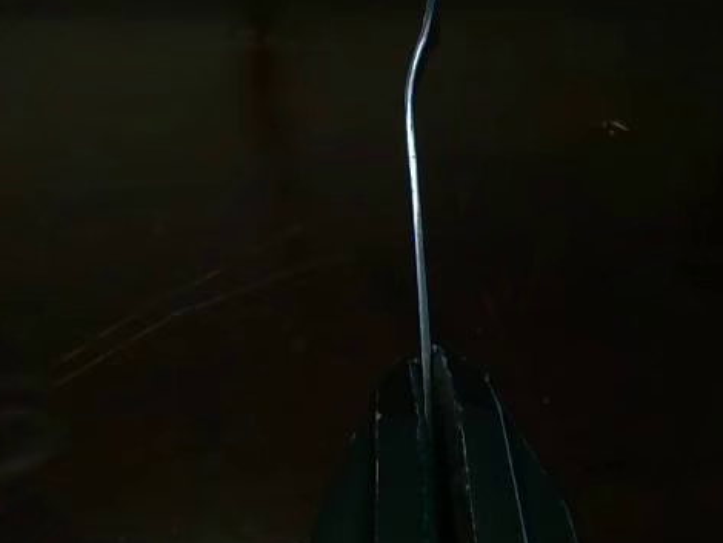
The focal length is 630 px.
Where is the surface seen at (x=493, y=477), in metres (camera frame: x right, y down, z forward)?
(0.016, 0.025, 0.076)

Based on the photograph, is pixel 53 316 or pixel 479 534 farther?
pixel 53 316

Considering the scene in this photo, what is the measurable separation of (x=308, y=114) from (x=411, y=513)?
0.28 m

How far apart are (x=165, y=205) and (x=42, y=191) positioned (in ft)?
0.17

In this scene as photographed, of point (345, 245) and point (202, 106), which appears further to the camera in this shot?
point (202, 106)

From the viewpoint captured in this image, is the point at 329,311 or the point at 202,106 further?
the point at 202,106

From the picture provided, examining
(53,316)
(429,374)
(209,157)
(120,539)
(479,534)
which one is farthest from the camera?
(209,157)

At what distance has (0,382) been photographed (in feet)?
0.60

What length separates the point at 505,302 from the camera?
0.22m

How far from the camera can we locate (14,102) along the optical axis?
0.32 m

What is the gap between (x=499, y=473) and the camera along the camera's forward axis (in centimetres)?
7.7

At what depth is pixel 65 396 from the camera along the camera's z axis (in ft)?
0.60

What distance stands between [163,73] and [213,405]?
9.64 inches

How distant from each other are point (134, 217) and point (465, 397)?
0.20 m

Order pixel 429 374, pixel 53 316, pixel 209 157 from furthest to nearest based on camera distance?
pixel 209 157 → pixel 53 316 → pixel 429 374

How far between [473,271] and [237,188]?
109 millimetres

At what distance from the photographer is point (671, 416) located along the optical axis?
0.616 feet

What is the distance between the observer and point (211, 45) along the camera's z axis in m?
0.40

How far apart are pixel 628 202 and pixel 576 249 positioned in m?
0.05

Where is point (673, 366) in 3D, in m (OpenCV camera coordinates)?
(0.104, 0.032, 0.204)

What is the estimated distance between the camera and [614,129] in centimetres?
34.1

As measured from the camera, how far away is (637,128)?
34.5cm

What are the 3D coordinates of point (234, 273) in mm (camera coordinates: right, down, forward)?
(-47, 1, 229)
